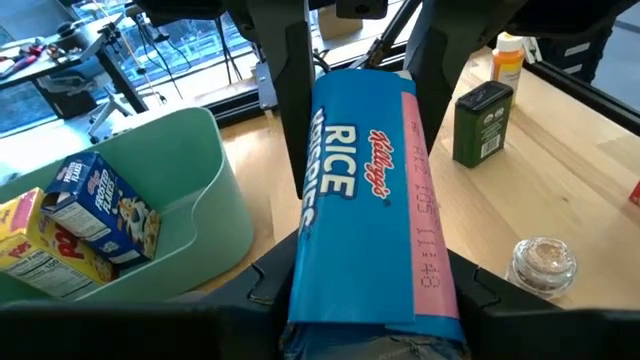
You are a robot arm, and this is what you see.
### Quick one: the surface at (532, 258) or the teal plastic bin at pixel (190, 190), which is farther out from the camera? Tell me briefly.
Farther: the teal plastic bin at pixel (190, 190)

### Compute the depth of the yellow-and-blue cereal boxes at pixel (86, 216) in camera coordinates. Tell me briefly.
Its depth is about 31.7 centimetres.

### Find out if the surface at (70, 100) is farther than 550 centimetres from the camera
No.

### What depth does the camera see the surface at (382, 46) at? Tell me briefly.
It's 55.4 centimetres away.

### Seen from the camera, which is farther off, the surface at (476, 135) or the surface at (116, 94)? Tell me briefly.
Probably the surface at (116, 94).

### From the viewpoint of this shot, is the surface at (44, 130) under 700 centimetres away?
Yes.

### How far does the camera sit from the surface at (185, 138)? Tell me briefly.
Roughly 40.8 centimetres from the viewpoint.

